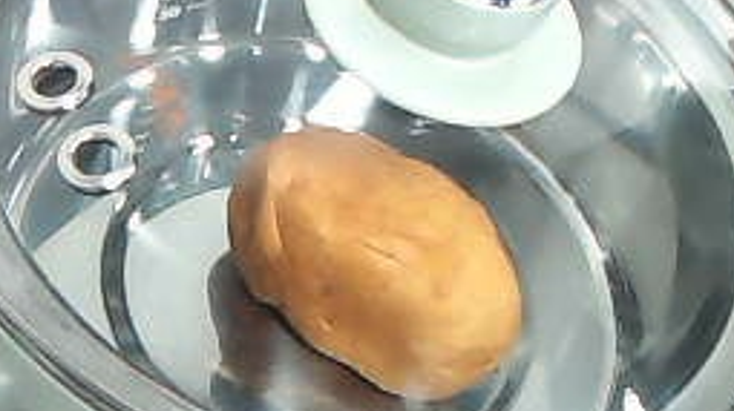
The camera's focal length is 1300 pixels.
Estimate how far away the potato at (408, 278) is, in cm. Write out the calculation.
Actual size ≈ 9.1 cm
Edges: (240, 176), (513, 342)
Size in the image = √((513 - 240)² + (342 - 176)²) = 320 px
Depth = focal length × actual size / size in the image = 1300 × 9.1 / 320 = 37.0 cm
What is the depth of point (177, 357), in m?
0.39
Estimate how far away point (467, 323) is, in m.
0.36
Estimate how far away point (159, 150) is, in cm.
41.3
